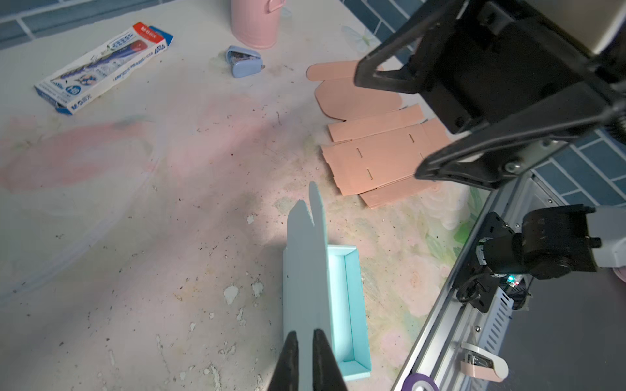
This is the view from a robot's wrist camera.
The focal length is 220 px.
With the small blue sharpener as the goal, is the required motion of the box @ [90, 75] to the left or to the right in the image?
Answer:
right
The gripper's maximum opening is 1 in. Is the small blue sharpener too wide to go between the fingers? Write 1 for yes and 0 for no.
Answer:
1
